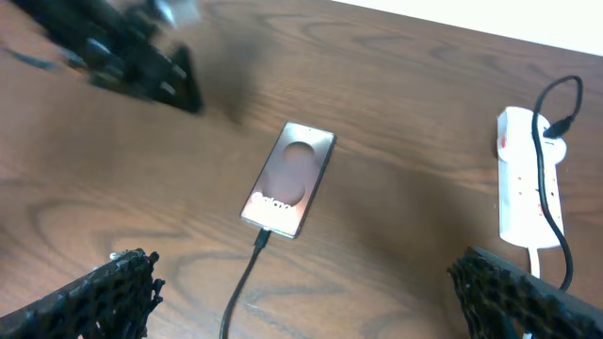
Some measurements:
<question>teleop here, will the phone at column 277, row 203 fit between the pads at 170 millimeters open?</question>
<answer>yes</answer>
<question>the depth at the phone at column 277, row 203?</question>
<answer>about 400 millimeters</answer>
